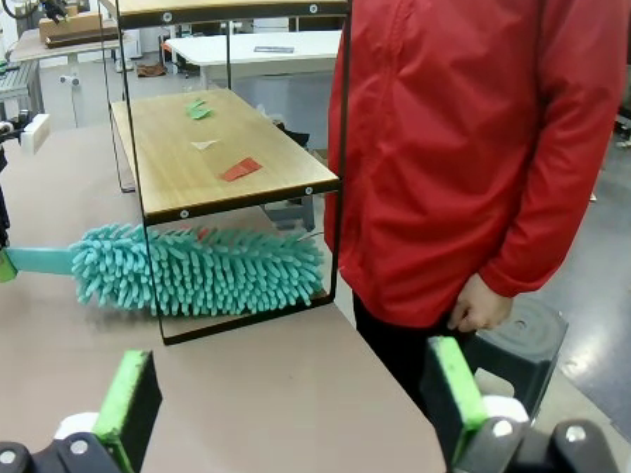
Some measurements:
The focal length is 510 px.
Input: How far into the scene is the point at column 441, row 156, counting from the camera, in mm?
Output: Depth: 542 millimeters.
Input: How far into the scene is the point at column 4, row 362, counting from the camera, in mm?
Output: Depth: 474 millimeters.
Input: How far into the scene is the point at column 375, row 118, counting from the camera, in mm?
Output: Depth: 611 millimeters.
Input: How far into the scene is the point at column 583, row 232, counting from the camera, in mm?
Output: Depth: 2226 millimeters.
